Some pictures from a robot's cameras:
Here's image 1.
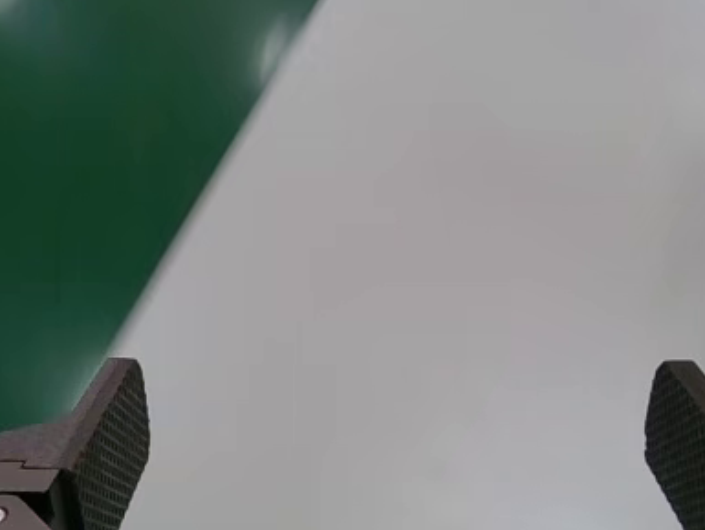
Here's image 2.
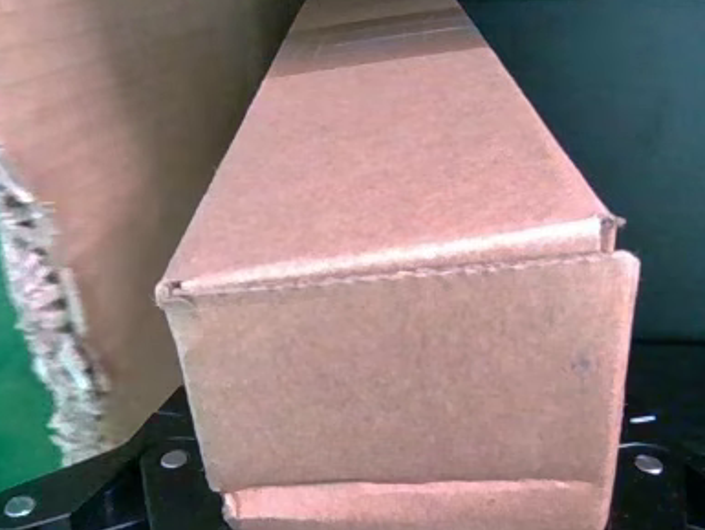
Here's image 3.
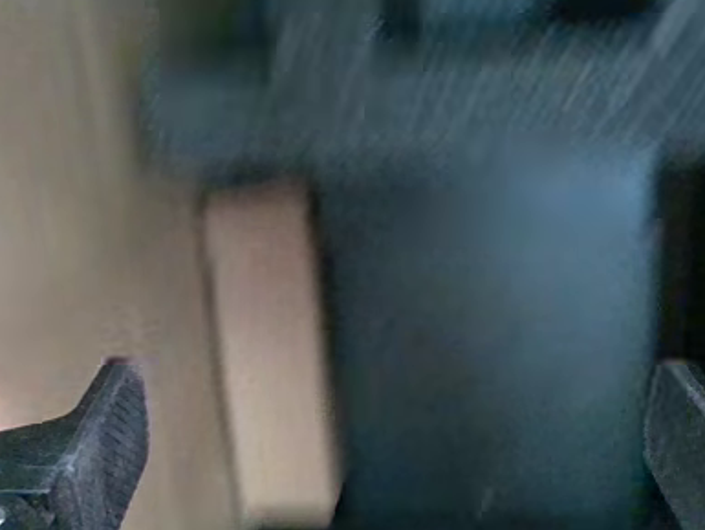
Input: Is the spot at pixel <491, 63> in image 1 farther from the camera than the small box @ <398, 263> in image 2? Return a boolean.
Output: True
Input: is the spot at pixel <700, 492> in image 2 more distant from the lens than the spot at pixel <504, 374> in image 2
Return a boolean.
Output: True
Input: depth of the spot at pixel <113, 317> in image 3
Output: Approximately 33.0 cm
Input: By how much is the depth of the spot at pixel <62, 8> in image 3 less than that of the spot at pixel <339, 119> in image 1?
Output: 19.1 cm
